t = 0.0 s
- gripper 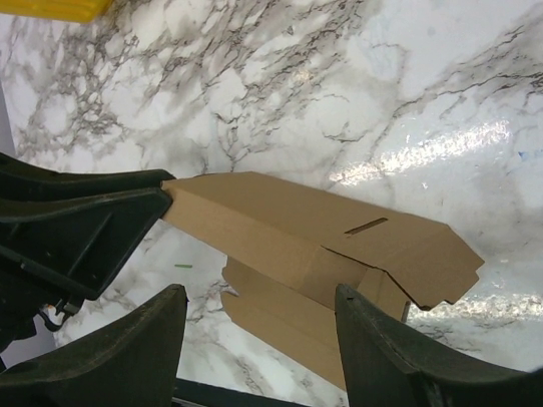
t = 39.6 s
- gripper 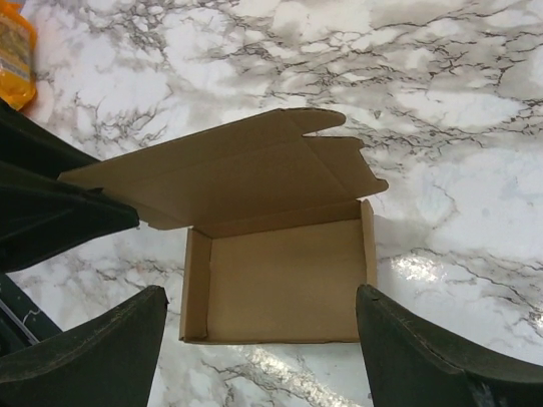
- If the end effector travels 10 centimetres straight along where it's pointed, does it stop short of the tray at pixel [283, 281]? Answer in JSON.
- {"result": false}
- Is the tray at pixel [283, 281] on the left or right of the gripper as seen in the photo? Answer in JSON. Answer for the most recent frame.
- {"result": "right"}
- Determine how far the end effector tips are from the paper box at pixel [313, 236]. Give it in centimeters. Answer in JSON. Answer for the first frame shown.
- {"result_cm": 4.9}
